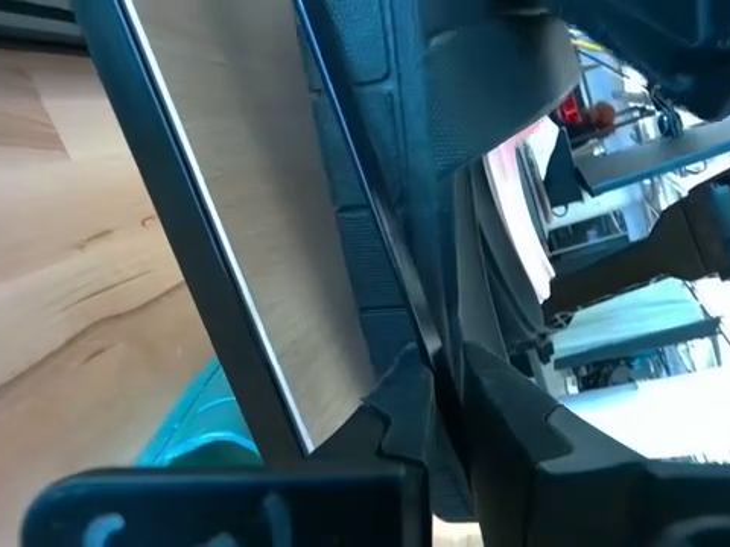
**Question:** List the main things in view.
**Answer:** Gripper fingers, dark textured object, black-edged panel, wood-grain surface, teal object, cluttered room

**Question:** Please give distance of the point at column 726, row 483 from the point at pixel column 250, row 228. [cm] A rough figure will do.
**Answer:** approx. 11 cm

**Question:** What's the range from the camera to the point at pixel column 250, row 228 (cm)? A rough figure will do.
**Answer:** approx. 13 cm

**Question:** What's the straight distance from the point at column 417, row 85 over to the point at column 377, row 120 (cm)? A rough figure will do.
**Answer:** approx. 1 cm

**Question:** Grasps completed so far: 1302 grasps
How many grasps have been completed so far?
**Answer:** So far, 1302 grasps have been completed.

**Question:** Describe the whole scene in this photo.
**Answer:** Dark gripper fingers at the bottom hold the edge of a thin, dark object with a textured, segmented surface, next to a black-edged panel. A light wood-grain surface with a teal object on it is on the left. On the right is a cluttered, brightly lit room with desks or tables and dark equipment.

